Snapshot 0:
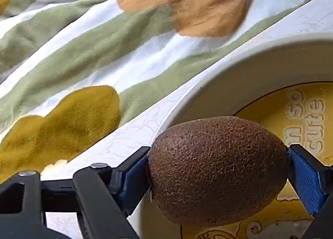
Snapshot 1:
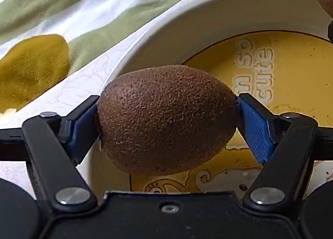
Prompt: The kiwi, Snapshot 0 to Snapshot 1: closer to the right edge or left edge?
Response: Left edge

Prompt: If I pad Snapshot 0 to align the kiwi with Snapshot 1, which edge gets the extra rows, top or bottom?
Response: Bottom

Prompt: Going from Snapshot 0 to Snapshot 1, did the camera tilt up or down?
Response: Down

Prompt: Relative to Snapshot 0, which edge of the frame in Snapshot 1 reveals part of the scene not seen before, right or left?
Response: Right

